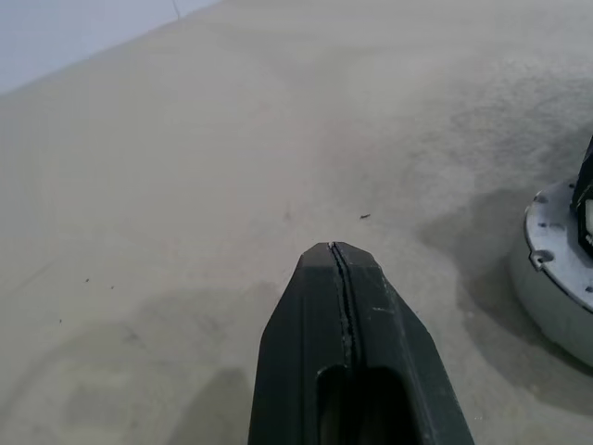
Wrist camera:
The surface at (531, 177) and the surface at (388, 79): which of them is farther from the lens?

the surface at (388, 79)

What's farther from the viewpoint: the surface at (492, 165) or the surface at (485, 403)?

the surface at (492, 165)

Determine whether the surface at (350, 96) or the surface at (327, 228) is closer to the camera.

the surface at (327, 228)

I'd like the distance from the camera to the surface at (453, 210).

~183 millimeters

